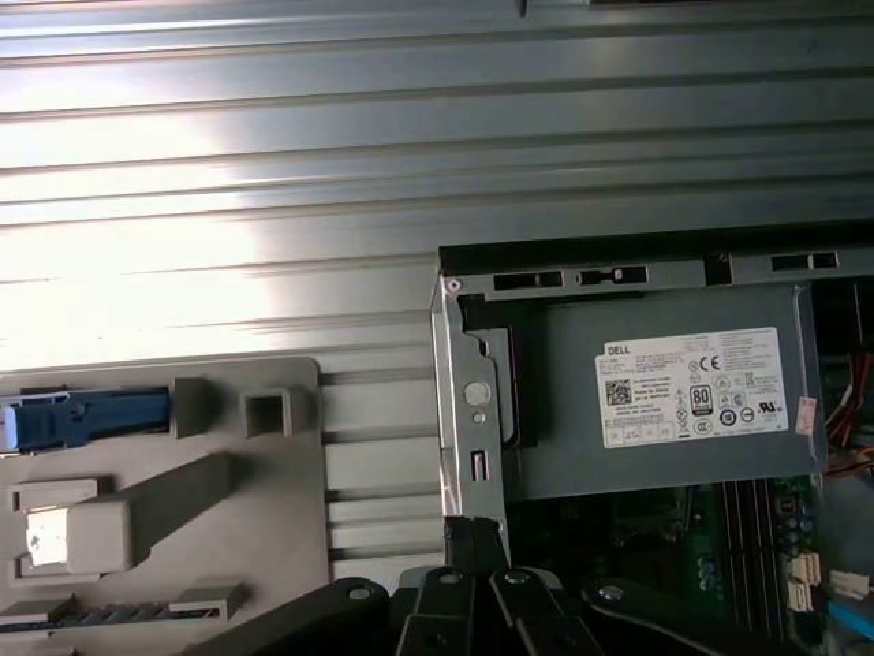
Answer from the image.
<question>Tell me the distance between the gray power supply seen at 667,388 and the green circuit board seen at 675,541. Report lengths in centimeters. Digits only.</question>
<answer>18.8</answer>
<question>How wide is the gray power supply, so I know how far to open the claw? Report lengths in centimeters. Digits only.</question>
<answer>7.8</answer>
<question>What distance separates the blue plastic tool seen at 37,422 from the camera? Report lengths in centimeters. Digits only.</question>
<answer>21.4</answer>
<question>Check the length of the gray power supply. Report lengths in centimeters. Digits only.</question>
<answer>12.1</answer>
